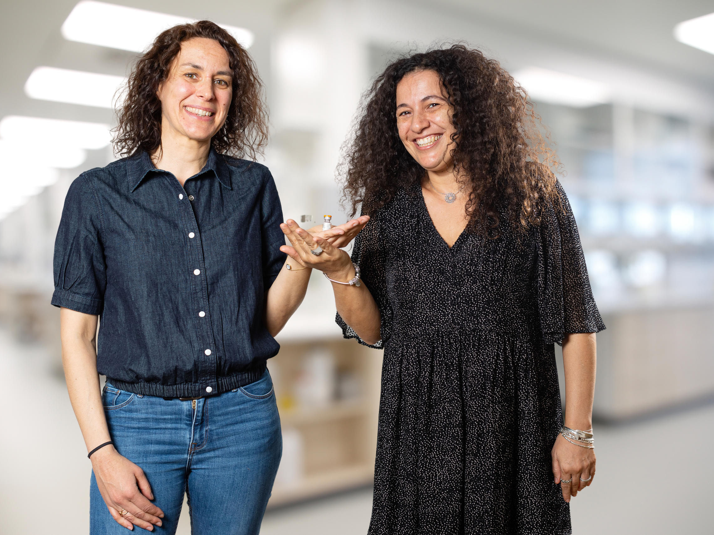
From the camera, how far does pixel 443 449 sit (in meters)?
1.09

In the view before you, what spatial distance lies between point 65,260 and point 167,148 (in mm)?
275

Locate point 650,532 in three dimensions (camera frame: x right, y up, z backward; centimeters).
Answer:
(135, -122, -258)

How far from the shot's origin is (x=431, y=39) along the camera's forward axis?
11.5 ft

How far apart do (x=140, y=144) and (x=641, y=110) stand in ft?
14.3

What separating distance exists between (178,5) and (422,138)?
194cm

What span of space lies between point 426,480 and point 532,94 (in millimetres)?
3659

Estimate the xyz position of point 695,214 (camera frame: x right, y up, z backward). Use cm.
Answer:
(267, 42, -442)

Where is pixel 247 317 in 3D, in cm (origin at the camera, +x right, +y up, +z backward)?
(-20, -9, -105)

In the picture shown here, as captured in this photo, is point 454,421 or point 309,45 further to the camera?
point 309,45

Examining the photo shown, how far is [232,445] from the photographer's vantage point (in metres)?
1.03

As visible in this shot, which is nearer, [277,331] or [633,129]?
[277,331]

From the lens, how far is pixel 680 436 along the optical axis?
3639 millimetres

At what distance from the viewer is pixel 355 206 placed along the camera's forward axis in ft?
4.37

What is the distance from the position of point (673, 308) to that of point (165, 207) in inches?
157

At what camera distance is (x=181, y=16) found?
8.49 feet

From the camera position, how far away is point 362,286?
1.14 meters

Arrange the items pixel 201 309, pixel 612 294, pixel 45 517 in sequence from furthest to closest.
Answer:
pixel 612 294, pixel 45 517, pixel 201 309

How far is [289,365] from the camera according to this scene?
2763mm

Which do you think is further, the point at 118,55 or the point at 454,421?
the point at 118,55

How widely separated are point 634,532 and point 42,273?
283 cm

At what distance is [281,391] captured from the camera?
107 inches

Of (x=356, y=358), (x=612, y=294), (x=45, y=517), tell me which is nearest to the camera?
(x=45, y=517)
